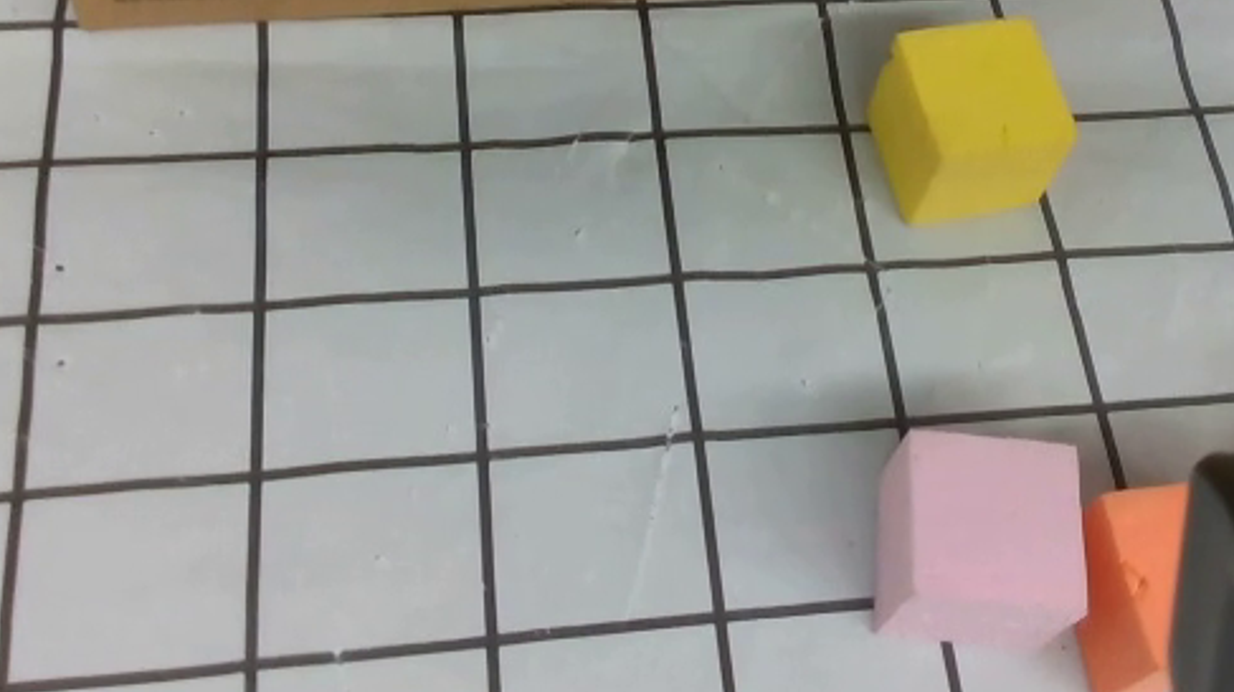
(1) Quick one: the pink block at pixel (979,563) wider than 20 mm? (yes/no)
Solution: Yes
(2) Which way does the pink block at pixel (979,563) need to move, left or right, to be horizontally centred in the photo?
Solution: left
